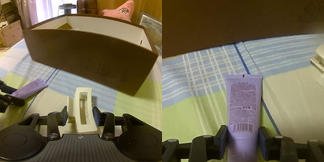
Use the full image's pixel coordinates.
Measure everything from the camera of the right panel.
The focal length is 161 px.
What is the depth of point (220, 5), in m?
0.162
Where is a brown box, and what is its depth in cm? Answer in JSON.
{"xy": [239, 10], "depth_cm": 17.6}
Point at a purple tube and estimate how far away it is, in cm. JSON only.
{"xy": [244, 109], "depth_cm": 16.0}
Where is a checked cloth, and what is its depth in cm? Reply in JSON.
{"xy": [162, 87], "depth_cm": 19.0}
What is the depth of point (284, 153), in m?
0.082
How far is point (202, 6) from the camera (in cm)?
15.7
